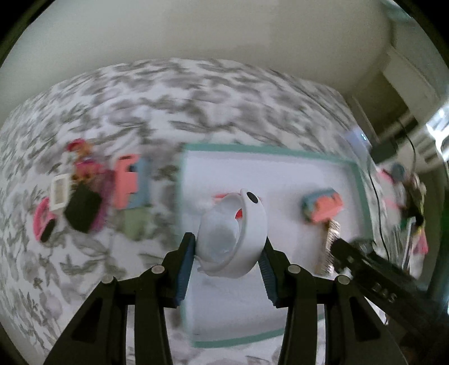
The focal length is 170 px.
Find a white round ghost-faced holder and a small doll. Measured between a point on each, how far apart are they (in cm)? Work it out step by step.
White round ghost-faced holder: at (249, 221), depth ≈ 9.7 cm
Small doll: at (81, 157), depth ≈ 17.3 cm
Difference in the image plane ≈ 21.9 cm
Depth difference = 17.3 - 9.7 = 7.6 cm
Straight-line distance = sqrt(difference in the image plane^2 + depth difference^2) = sqrt(21.9^2 + 7.6^2) = 23.2 cm
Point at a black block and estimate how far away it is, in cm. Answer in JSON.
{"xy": [83, 210], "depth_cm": 14.1}
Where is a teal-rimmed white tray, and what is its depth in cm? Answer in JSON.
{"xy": [252, 148], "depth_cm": 21.3}
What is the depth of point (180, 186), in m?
0.176
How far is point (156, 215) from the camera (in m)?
0.192
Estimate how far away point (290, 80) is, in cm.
33.9
